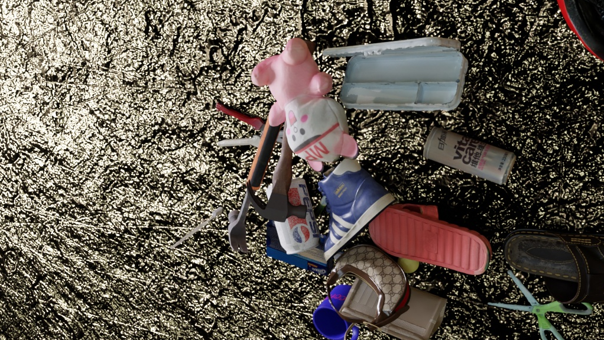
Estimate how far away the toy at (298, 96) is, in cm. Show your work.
Edge pixels: (287, 41), (336, 159)
Real size across the view ≈ 21.1 cm
Size in pixels = √((336 - 287)² + (159 - 41)²) = 128 px
Focal length ≈ 540 px
Depth = focal length · real size / size in pixels = 540 · 21.1 / 128 = 89.0 cm
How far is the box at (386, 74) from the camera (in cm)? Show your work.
Edge pixels: (321, 54), (460, 49)
Real size across the view ≈ 20.8 cm
Size in pixels = √((460 - 321)² + (54 - 49)²) = 139 px
Depth = focal length · real size / size in pixels = 540 · 20.8 / 139 = 80.8 cm
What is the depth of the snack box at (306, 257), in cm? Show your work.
Edge pixels: (266, 240), (330, 265)
Real size across the view ≈ 14.2 cm
Size in pixels = √((330 - 266)² + (265 - 240)²) = 69 px
Depth = focal length · real size / size in pixels = 540 · 14.2 / 69 = 111.1 cm
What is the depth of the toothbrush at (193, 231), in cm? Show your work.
Edge pixels: (173, 249), (222, 207)
Real size across the view ≈ 13.4 cm
Size in pixels = √((222 - 173)² + (249 - 207)²) = 65 px
Depth = focal length · real size / size in pixels = 540 · 13.4 / 65 = 111.3 cm
